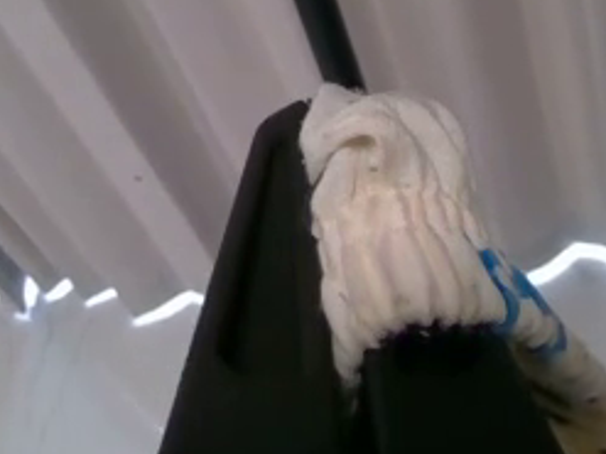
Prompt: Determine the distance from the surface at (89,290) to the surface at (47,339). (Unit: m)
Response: 0.135 metres

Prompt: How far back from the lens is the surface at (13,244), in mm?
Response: 1678 millimetres

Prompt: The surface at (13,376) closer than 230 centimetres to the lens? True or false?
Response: true

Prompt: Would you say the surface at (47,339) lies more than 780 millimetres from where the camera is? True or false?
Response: true

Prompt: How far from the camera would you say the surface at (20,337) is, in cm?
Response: 173.0 centimetres

